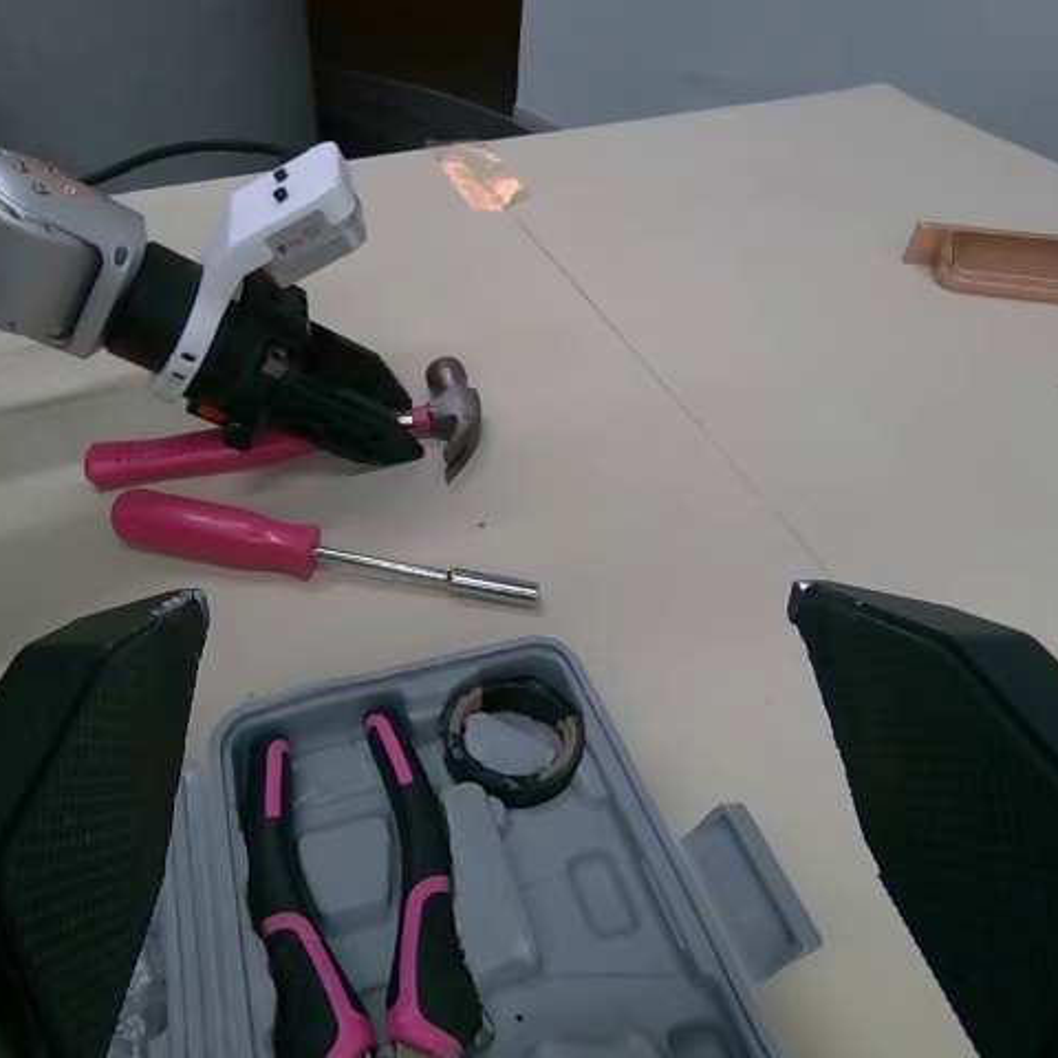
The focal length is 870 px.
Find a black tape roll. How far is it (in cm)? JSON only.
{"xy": [523, 695], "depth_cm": 27.7}
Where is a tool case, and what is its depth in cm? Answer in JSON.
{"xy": [620, 937], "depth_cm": 22.4}
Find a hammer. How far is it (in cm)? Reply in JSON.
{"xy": [115, 463], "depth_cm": 37.7}
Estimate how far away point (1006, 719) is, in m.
0.066
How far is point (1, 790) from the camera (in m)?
0.061
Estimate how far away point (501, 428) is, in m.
0.404
